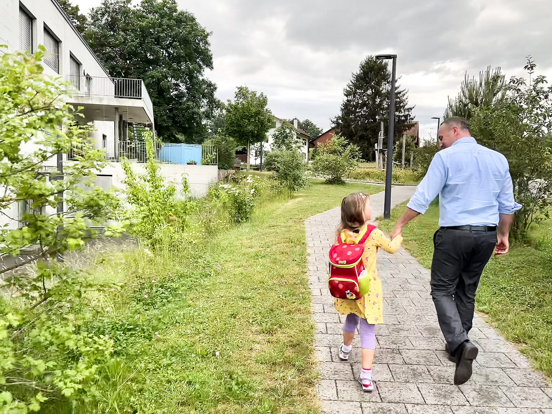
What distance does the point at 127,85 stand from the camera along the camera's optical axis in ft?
76.6

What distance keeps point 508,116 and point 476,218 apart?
5628 mm

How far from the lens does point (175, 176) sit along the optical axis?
67.2 feet

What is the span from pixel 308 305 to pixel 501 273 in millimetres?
3229

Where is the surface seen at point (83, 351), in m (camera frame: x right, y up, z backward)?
(-1.15, -0.86, -2.46)

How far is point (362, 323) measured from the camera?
124 inches

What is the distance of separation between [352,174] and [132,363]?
33154mm

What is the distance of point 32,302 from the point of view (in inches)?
124

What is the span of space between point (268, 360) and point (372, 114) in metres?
47.7

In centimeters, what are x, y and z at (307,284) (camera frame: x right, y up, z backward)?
(44, -107, -574)

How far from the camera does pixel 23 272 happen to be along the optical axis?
10.8ft

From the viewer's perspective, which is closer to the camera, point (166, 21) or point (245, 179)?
point (245, 179)

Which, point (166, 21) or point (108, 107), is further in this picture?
point (166, 21)

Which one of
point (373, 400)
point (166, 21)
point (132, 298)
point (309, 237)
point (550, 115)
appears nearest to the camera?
point (373, 400)

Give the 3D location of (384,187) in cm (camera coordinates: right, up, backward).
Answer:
(725, 131, -2759)

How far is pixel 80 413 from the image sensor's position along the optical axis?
2.75m

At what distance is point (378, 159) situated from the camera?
4222 cm

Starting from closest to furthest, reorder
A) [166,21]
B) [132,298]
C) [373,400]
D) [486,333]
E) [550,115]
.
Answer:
[373,400], [486,333], [132,298], [550,115], [166,21]

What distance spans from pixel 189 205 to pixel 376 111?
43.7 metres

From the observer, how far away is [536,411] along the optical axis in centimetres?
281

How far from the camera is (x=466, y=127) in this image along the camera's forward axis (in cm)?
341

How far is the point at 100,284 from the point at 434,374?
2.66m

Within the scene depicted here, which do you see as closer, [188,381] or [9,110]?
[9,110]
